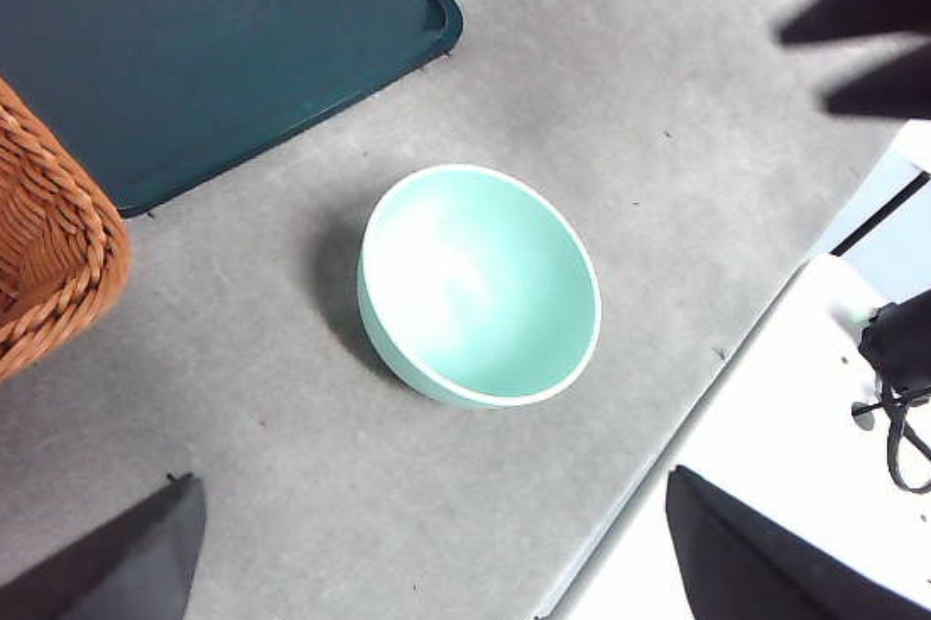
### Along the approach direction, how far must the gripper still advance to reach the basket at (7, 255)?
Approximately 18.7 cm

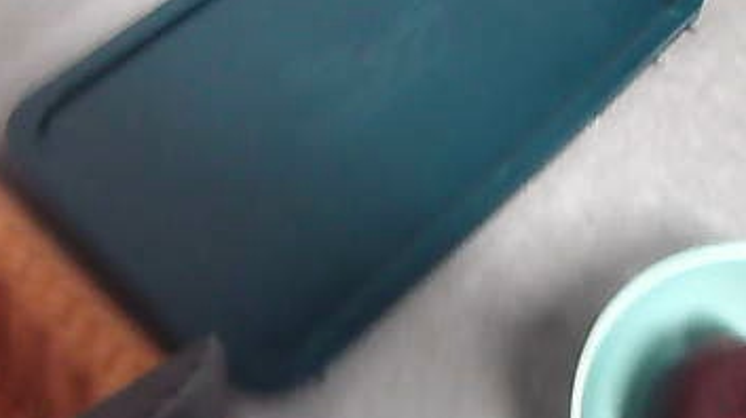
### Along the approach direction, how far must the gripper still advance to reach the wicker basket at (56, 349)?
Approximately 14.3 cm

